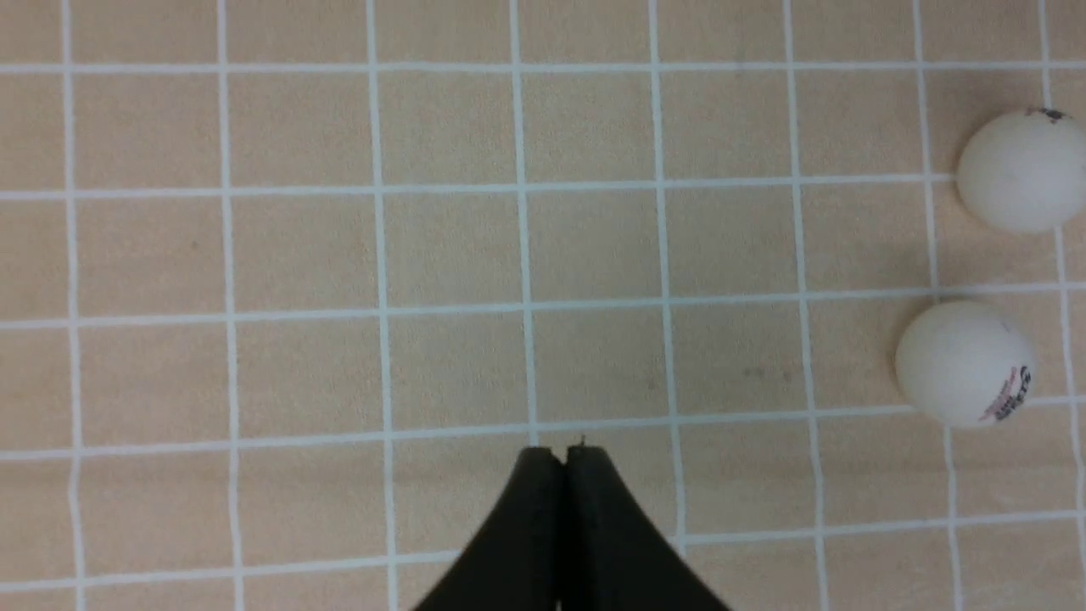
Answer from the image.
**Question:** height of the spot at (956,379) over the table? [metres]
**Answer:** 0.036m

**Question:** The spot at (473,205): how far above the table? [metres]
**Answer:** 0.000m

